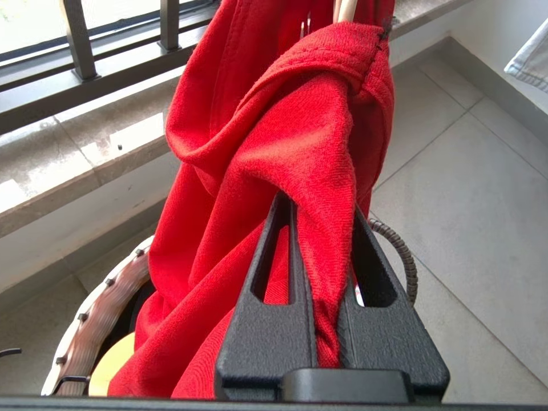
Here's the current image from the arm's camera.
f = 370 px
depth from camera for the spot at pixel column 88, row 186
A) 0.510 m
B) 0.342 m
A
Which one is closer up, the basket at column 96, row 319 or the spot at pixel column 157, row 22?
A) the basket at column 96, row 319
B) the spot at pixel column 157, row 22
A
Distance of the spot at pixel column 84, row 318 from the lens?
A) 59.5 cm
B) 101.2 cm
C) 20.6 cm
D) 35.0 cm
D
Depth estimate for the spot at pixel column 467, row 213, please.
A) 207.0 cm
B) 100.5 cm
B
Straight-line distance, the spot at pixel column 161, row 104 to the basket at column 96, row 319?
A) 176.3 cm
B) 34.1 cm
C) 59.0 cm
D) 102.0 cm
B
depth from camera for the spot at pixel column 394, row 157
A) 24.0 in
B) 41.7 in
B
